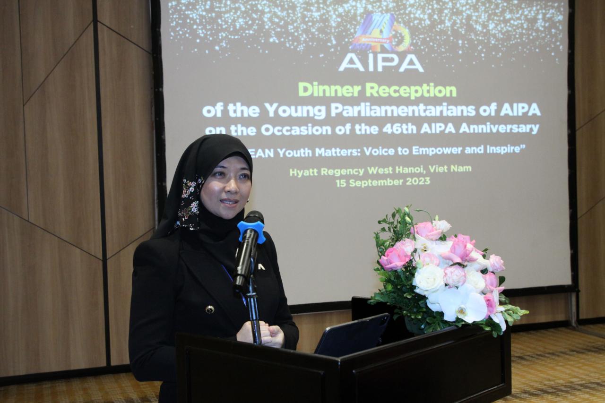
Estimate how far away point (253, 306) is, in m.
1.392
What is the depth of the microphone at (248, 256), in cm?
138.5
